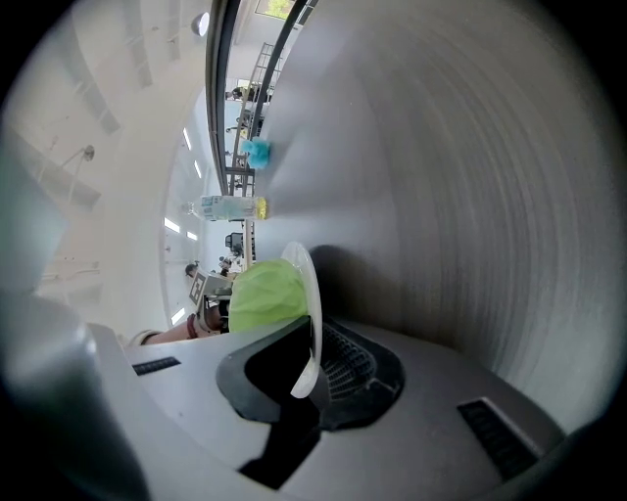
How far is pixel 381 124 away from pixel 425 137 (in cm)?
3.1

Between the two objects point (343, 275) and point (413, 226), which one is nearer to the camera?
point (413, 226)

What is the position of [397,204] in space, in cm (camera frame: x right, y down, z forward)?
(4.1, -2.1, 6.3)

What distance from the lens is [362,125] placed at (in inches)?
2.92

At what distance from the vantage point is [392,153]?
0.061 metres

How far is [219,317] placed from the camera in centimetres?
19.7

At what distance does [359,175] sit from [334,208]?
0.101 ft

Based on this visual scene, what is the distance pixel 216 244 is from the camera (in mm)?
3602

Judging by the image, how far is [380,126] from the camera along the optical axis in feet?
0.209

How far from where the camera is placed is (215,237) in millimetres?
3596

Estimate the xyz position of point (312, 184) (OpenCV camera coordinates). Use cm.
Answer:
(0.1, -6.1, 13.5)

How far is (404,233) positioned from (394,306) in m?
0.036

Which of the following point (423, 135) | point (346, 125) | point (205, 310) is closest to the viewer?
point (423, 135)

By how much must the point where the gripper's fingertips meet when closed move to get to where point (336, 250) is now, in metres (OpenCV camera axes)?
(0.025, -0.051, 0.001)

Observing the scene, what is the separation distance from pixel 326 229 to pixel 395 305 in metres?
0.074

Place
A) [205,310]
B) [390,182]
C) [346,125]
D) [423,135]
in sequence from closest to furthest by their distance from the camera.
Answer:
[423,135]
[390,182]
[346,125]
[205,310]

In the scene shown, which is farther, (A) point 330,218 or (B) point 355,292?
(A) point 330,218

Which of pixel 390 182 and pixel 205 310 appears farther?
pixel 205 310

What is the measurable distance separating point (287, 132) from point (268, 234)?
0.683 feet

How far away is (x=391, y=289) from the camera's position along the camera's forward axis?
2.65 inches

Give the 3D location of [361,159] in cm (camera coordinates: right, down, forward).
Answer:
(3.1, -5.4, 7.9)

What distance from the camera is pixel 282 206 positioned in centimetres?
22.0

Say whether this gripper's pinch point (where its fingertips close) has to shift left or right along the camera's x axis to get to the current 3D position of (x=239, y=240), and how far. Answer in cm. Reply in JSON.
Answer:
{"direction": "left", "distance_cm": 171.0}

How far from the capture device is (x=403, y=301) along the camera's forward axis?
61 millimetres

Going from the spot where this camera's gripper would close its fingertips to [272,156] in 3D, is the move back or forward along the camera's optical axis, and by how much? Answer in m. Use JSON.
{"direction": "forward", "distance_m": 0.172}

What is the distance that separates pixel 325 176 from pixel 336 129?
0.128 feet

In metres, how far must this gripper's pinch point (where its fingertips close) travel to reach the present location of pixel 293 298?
0.016
